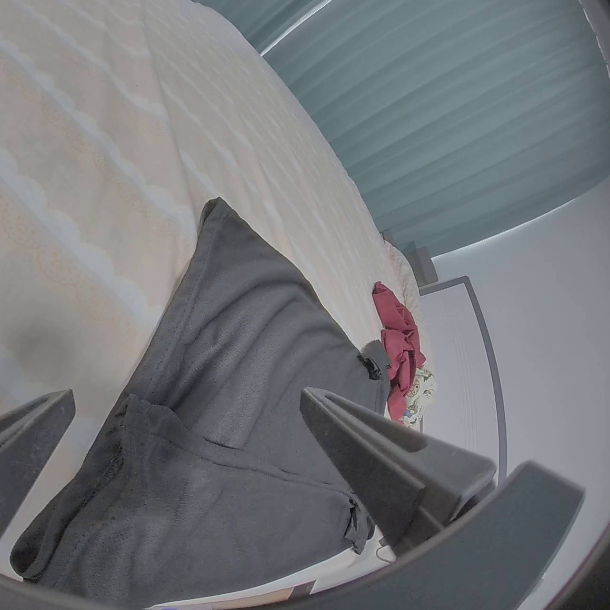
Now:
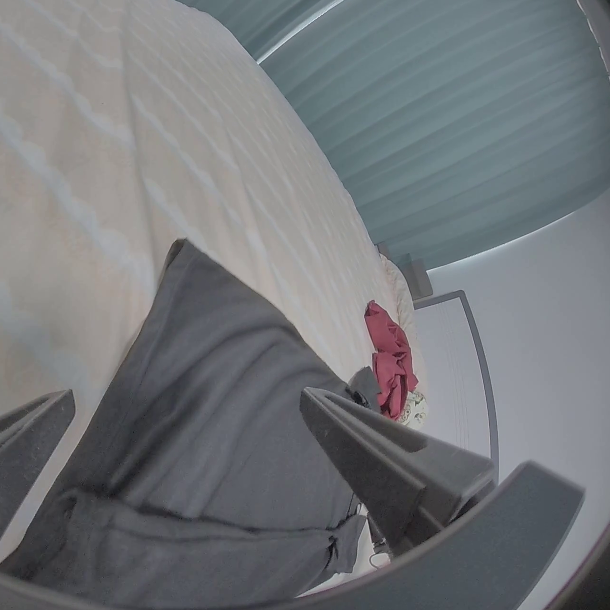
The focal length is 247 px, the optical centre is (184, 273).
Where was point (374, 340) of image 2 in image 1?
[382, 318]
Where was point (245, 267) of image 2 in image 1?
[265, 231]
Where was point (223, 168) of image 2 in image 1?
[240, 147]
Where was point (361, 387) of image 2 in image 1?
[373, 356]
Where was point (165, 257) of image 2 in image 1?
[200, 213]
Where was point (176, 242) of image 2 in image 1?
[209, 202]
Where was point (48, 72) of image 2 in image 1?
[87, 56]
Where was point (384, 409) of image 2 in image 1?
[393, 384]
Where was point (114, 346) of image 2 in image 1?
[165, 281]
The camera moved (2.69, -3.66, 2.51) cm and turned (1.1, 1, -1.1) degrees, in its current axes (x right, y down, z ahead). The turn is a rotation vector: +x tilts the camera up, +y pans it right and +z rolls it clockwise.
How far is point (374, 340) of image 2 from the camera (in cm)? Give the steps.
In image 1: (382, 318)
Lens distortion: too large to triangulate
Estimated depth ≈ 55.9 cm
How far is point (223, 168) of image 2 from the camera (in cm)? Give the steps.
In image 1: (240, 147)
Lens distortion: too large to triangulate
Estimated depth ≈ 30.6 cm
